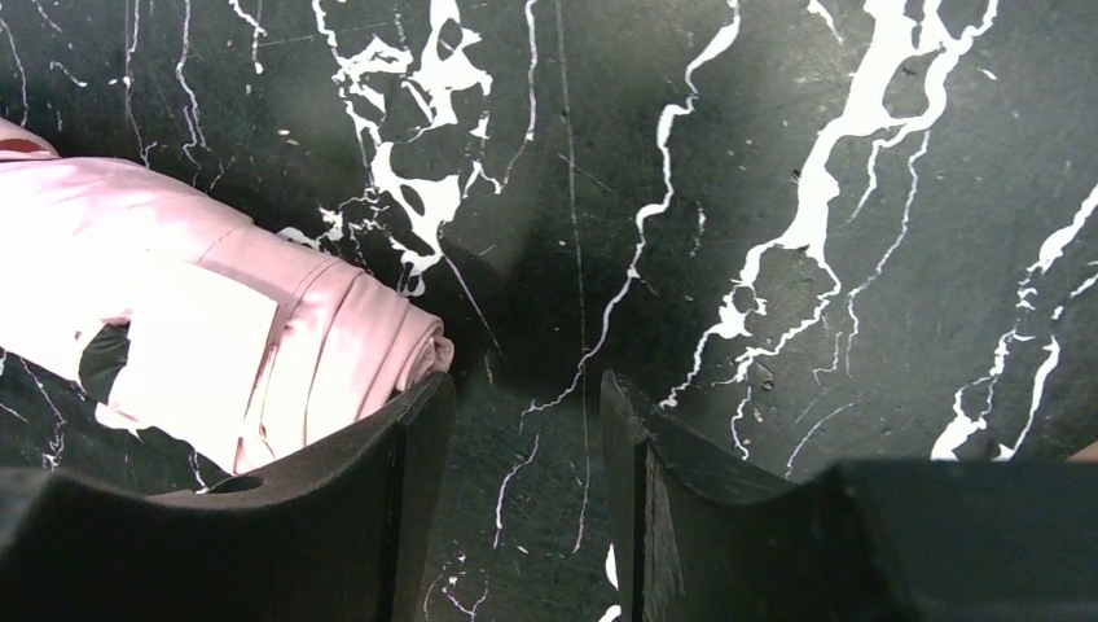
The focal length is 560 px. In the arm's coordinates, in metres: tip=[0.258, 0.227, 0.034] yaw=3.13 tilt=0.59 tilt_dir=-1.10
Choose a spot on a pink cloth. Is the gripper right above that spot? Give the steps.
Pink cloth: at (280, 344)
Going straight down, the gripper lands at: (542, 353)
Gap right in the image: about -0.049 m
Gap up in the image: about 0.017 m
Image right, in the arm's axes = (cos(yaw), sin(yaw)) = (cos(3.13), sin(3.13)) = (-1.000, 0.012)
Image up, in the arm's axes = (-sin(yaw), cos(yaw)) = (-0.012, -1.000)
Move = gap right * image right + gap up * image up = -0.049 * (-1.000, 0.012) + 0.017 * (-0.012, -1.000) = (0.049, -0.018) m
New position = tip + move = (0.258, 0.227) + (0.049, -0.018) = (0.307, 0.209) m
Distance to move = sqrt(0.049^2 + (-0.018)^2) = 0.052 m
Lined up (within 0.02 m)? 0.052 >= 0.02, so no
